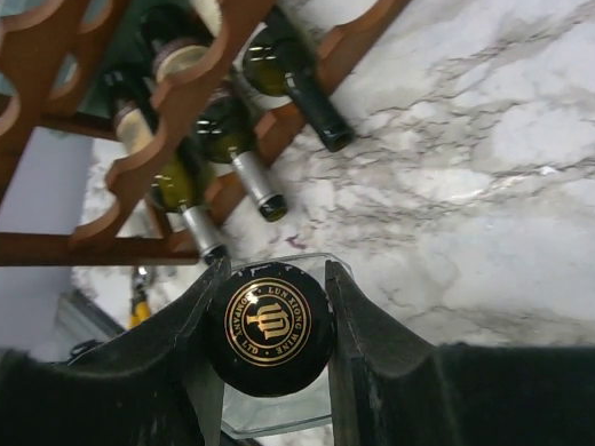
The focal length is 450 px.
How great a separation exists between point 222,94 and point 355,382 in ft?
1.332

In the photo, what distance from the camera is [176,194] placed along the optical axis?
0.500 metres

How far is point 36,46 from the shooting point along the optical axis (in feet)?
0.878

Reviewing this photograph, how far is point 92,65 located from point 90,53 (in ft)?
0.059

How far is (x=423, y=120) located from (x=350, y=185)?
0.086 m

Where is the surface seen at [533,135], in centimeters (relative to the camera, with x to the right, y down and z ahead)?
(16.0, -5.9, 30.0)

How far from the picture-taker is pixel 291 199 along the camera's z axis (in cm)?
45.1

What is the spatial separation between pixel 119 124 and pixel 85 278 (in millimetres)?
364

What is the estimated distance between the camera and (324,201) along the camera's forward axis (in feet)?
1.383

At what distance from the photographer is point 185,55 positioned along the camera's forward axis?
462mm

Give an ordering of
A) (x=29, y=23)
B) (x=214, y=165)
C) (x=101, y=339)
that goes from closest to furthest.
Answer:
(x=29, y=23), (x=214, y=165), (x=101, y=339)

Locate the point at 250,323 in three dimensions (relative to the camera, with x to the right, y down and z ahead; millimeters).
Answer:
(-11, 24, 107)

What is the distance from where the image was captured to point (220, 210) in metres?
0.496

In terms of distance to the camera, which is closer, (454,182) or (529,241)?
(529,241)

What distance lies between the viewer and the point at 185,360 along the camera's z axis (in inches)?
3.34

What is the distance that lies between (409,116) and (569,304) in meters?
0.182

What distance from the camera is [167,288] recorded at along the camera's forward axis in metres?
0.595

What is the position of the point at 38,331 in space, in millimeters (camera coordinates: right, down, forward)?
(-474, 198, 821)

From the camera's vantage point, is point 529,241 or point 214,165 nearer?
point 529,241

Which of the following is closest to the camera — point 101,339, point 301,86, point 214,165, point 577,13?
point 577,13

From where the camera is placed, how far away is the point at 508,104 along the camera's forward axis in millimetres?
312

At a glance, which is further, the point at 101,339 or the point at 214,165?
the point at 101,339

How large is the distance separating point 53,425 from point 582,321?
30.8cm
